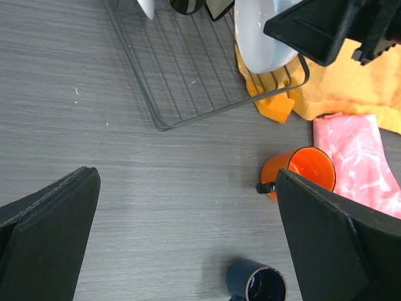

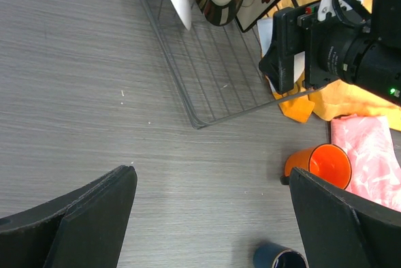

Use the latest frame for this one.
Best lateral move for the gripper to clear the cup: left.
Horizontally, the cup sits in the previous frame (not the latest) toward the right.
